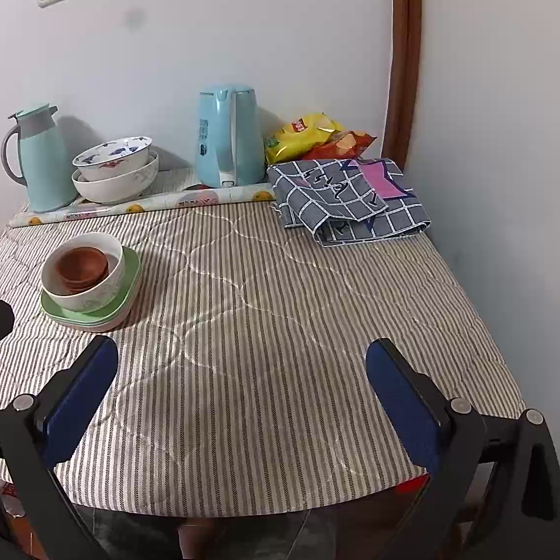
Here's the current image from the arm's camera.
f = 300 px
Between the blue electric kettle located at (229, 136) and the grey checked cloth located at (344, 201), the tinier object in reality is the blue electric kettle.
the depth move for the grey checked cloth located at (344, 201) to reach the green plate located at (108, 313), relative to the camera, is closer
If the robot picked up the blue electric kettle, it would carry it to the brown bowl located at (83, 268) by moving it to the left in the frame.
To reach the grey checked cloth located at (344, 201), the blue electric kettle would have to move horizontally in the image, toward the right.
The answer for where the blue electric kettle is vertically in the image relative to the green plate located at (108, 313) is up.
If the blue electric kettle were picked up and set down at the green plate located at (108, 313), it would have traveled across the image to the left.
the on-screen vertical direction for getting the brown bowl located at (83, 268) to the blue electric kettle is up
